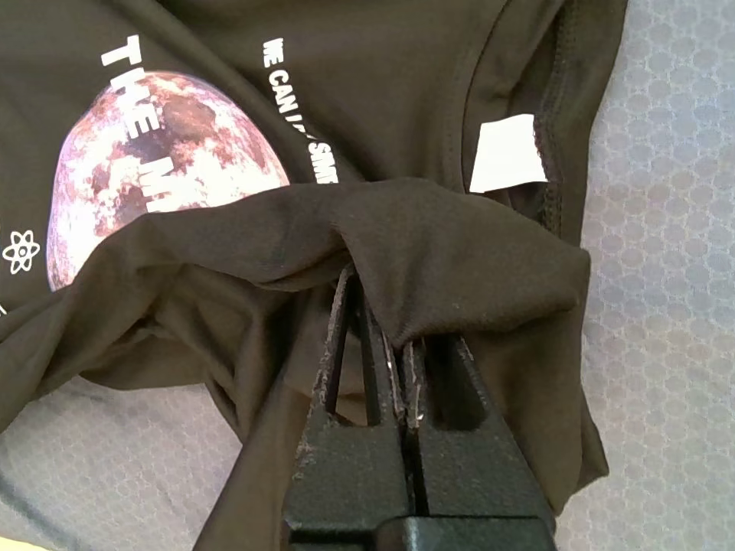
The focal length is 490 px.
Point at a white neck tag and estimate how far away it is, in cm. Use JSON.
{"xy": [506, 151], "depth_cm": 17.4}
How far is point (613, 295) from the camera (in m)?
0.18
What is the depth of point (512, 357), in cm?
13.1
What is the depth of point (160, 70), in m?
0.22
